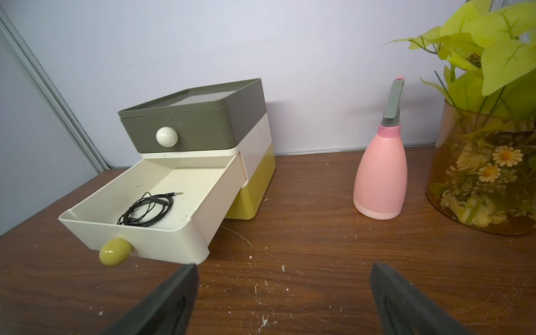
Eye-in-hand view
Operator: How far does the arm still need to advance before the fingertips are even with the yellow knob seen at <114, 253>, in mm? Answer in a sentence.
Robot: In the gripper's forward direction, the gap from the tips to the yellow knob seen at <114, 253> measures 92 millimeters.
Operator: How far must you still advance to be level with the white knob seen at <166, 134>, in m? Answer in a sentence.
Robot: Ignoring sideways offset, the white knob seen at <166, 134> is ahead of the fingertips along the tool axis by 0.219 meters.
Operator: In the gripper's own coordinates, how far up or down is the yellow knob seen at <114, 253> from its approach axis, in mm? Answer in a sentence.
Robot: The up/down move of the end effector in its own frame that lines it up with the yellow knob seen at <114, 253> is 94 millimeters down.
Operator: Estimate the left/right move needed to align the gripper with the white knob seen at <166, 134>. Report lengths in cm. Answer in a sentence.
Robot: Relative to the jaws, the side-to-side position of the white knob seen at <166, 134> is 17.5 centimeters to the left.
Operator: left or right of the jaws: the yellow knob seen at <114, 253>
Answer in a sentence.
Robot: Relative to the gripper, the yellow knob seen at <114, 253> is on the left.
